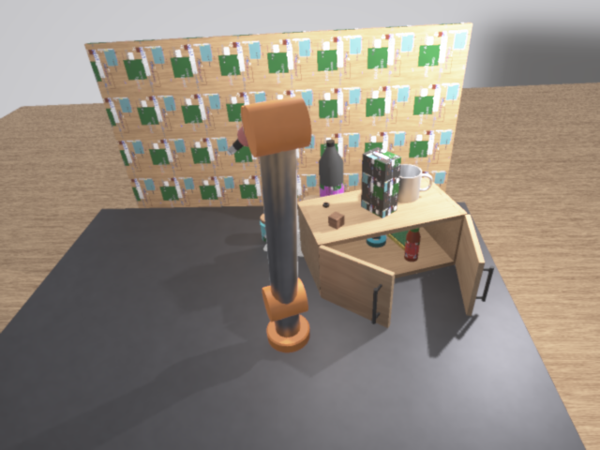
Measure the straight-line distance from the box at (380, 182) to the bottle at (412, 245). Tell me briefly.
distance from the box at (380, 182) to the bottle at (412, 245) is roughly 0.25m
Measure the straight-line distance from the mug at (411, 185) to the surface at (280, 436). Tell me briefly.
distance from the mug at (411, 185) to the surface at (280, 436) is roughly 0.78m
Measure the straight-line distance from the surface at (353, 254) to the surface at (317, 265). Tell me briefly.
distance from the surface at (353, 254) to the surface at (317, 265) is roughly 0.21m
